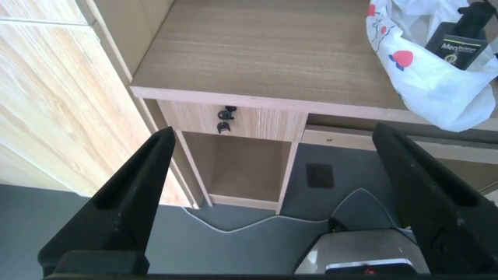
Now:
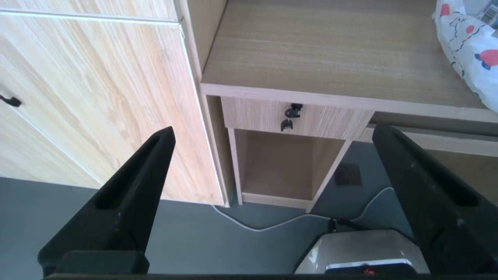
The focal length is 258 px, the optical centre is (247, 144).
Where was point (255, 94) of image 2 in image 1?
[184, 96]
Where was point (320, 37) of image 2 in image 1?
[258, 39]
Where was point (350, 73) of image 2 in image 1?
[281, 75]
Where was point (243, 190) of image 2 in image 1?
[209, 192]
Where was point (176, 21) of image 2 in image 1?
[86, 24]
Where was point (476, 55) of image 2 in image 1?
[390, 56]
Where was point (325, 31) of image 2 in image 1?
[265, 33]
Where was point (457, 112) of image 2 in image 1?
[384, 113]
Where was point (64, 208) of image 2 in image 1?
[34, 211]
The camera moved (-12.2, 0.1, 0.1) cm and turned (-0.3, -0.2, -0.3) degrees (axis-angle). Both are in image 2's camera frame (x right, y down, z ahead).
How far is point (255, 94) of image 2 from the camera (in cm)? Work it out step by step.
Same point in image 1: (184, 96)
Lens distortion: small
With the camera's turn undone = (184, 96) rotated by (0.3, 0.2, 0.3) degrees = (185, 94)
Parallax in x = 185 − 255 = -70 px
Pixels from centre = 185 − 247 = -62 px
Depth = (focal length × move right − pixels from centre × move ahead) ÷ parallax = (258 × (-12.2) − (-62) × 0.1) ÷ (-70) = (-3147.6 − (-6.2)) ÷ (-70) = -3141.4 ÷ (-70) = 44.9 cm
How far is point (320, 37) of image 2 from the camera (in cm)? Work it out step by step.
Same point in image 1: (258, 39)
Lens distortion: small
With the camera's turn undone = (258, 39) rotated by (0.3, 0.2, 0.3) degrees = (259, 37)
Parallax in x = 259 − 320 = -61 px
Pixels from centre = 259 − 247 = 12 px
Depth = (focal length × move right − pixels from centre × move ahead) ÷ parallax = (258 × (-12.2) − 12 × 0.1) ÷ (-61) = (-3147.6 − 1.2) ÷ (-61) = -3148.8 ÷ (-61) = 51.6 cm
